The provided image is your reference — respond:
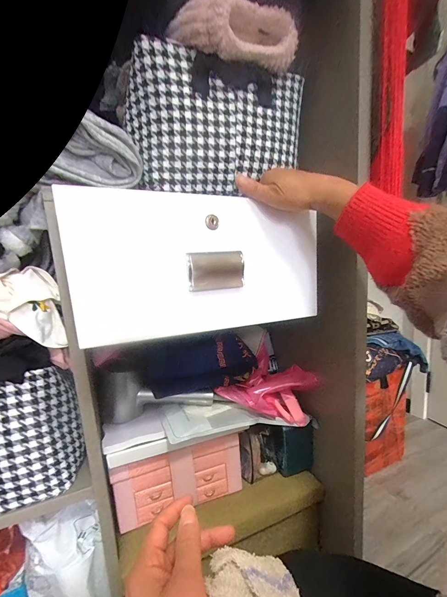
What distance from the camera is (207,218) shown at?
37.8 centimetres

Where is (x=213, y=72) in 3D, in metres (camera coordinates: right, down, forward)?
(-0.013, -0.318, 0.442)

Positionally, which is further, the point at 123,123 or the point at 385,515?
the point at 385,515

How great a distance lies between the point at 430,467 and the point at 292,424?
0.91 meters

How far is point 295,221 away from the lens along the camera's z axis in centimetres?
42.8

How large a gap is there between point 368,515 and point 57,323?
3.329 ft

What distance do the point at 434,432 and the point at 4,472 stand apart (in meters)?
1.55

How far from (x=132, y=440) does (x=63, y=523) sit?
168 millimetres

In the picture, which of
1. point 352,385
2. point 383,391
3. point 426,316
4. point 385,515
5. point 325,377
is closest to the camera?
point 426,316

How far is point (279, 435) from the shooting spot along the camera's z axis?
0.55m

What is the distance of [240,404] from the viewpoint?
1.696 ft

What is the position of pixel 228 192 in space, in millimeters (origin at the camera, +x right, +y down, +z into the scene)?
(9, -164, 471)

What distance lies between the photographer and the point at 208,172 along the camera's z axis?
452 mm

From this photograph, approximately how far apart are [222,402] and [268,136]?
46.9cm

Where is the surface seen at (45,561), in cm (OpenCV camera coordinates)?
(-26.6, 39.4, 37.7)

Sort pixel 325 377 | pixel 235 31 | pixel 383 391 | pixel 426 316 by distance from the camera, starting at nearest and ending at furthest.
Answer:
pixel 426 316, pixel 235 31, pixel 325 377, pixel 383 391

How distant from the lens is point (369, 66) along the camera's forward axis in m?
0.43

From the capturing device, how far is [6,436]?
1.185 feet

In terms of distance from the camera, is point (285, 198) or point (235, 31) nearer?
point (285, 198)

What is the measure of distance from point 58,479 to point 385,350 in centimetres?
97.4

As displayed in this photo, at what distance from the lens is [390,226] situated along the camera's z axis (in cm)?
33.3

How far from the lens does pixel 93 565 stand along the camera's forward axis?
0.41 metres

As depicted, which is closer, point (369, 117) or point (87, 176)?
point (87, 176)
